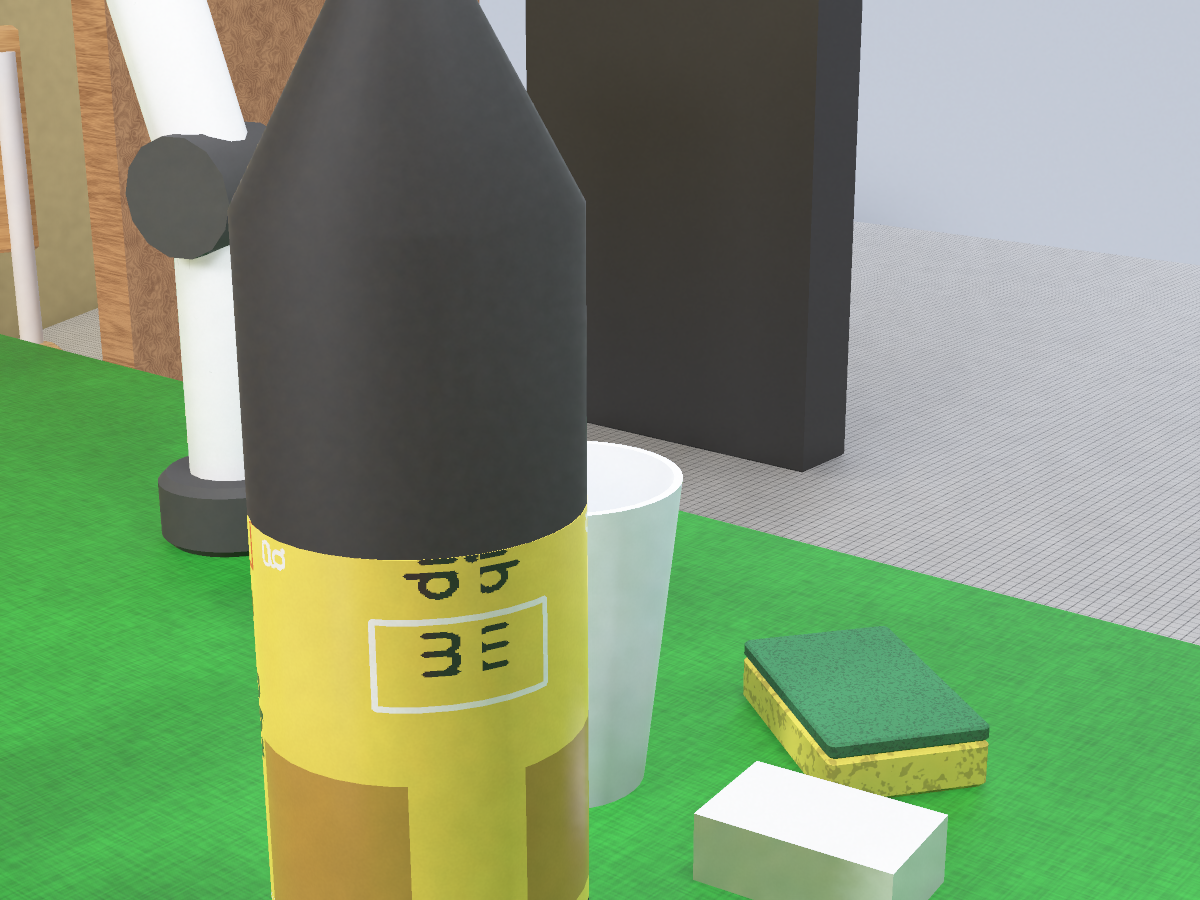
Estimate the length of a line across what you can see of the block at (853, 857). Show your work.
Actual size: about 8.2 cm
Edges: (694, 813), (941, 882)
Size in the image = sqrt((941 - 694)^2 + (882 - 813)^2) = 256 px
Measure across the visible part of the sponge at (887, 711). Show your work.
Actual size: about 7.6 cm
Edges: (766, 724), (966, 703)
Size in the image = sqrt((966 - 766)^2 + (724 - 703)^2) = 201 px
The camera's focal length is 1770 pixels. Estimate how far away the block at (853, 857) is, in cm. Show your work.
Distance = focal length * actual size / size in the image = 1770 * 8.2 / 256 = 56.7 cm
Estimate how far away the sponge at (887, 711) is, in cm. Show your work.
Distance = focal length * actual size / size in the image = 1770 * 7.6 / 201 = 66.9 cm
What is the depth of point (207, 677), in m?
0.73
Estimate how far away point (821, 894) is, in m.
0.55
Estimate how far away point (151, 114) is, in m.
0.82
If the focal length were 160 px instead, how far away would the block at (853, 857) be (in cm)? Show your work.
Distance = focal length * actual size / size in the image = 160 * 8.2 / 256 = 5.1 cm
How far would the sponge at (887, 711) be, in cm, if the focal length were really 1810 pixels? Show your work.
Distance = focal length * actual size / size in the image = 1810 * 7.6 / 201 = 68.4 cm
